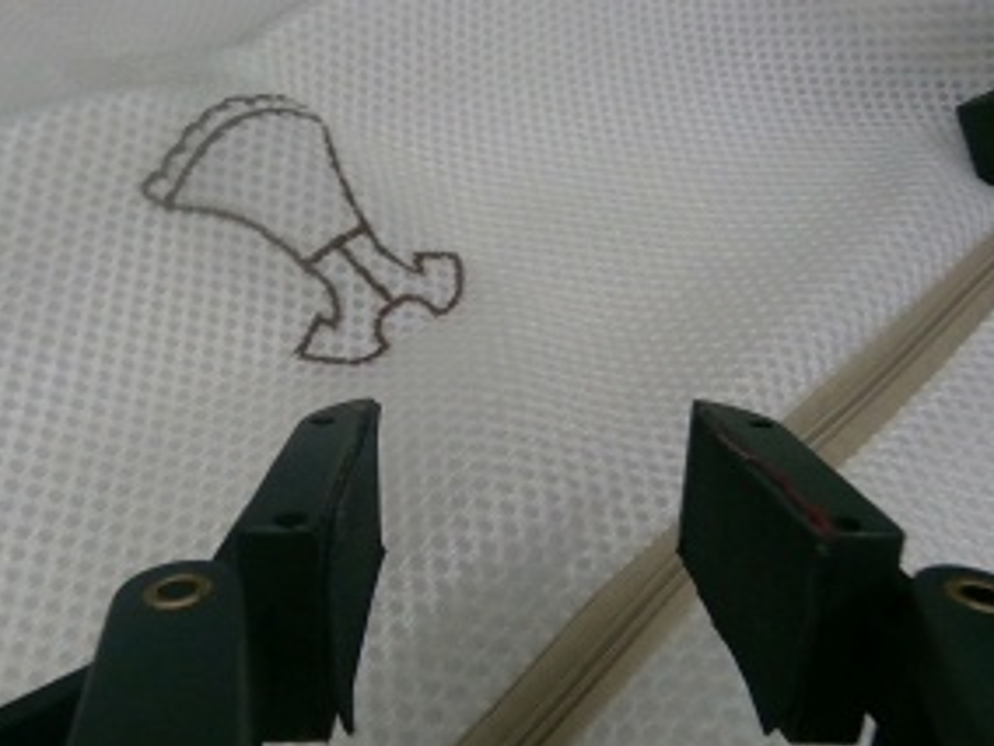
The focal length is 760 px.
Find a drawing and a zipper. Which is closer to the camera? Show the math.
Drawing: at (306, 264), depth: about 17.5 cm
Zipper: at (631, 614), depth: about 13.4 cm
Compare the depths: 13.4 < 17.5
Closer: zipper
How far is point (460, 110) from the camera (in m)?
0.214
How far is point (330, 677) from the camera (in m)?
0.077
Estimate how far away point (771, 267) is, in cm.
19.6
